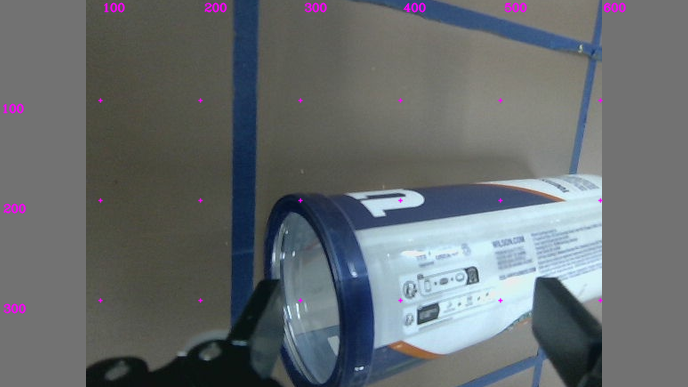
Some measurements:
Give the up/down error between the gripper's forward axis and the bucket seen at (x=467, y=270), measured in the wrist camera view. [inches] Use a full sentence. In the end effector frame, the vertical misalignment between the approach axis and the bucket seen at (x=467, y=270) is 0.4 inches up.
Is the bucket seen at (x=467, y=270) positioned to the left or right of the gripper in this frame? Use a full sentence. The lateral correction needed for the bucket seen at (x=467, y=270) is to the right.
